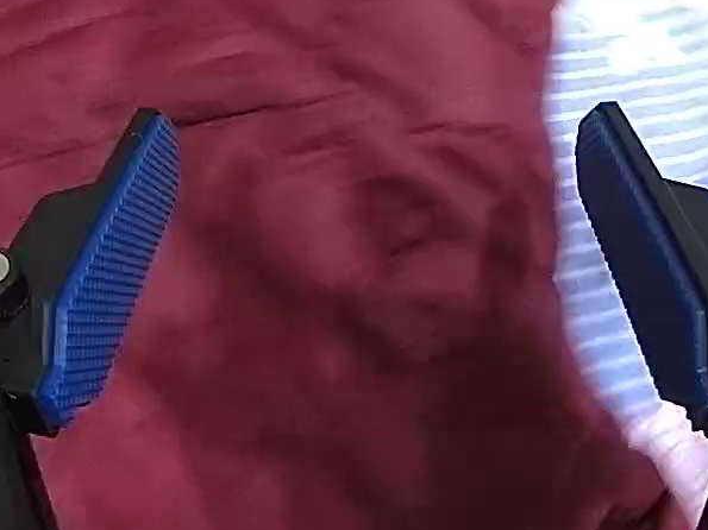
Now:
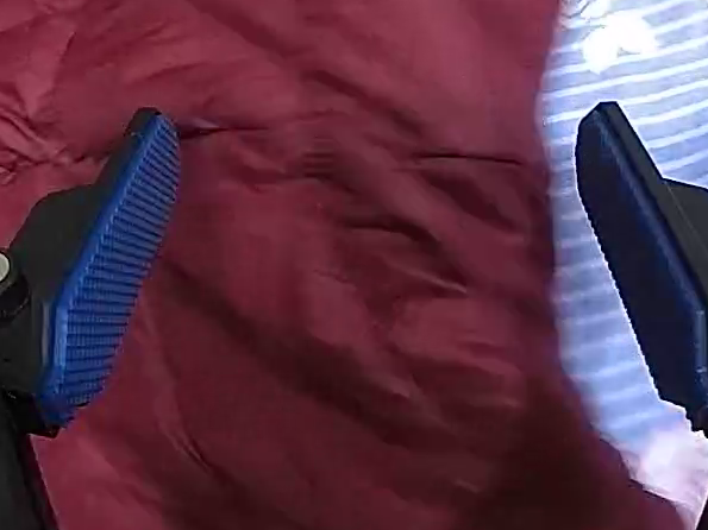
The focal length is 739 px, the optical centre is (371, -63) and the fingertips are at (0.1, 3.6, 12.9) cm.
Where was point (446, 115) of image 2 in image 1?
[457, 113]
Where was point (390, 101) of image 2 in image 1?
[407, 100]
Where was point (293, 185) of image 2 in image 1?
[313, 175]
